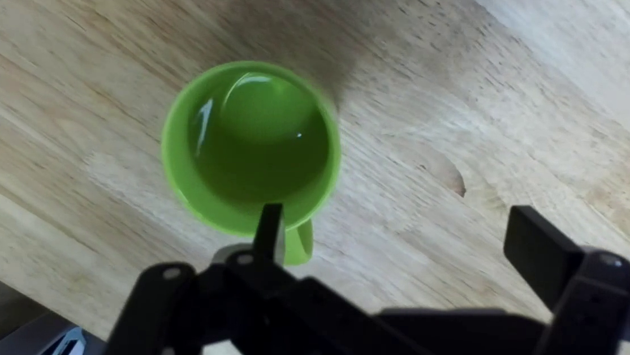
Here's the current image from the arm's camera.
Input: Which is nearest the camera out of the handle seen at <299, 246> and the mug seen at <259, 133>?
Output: handle
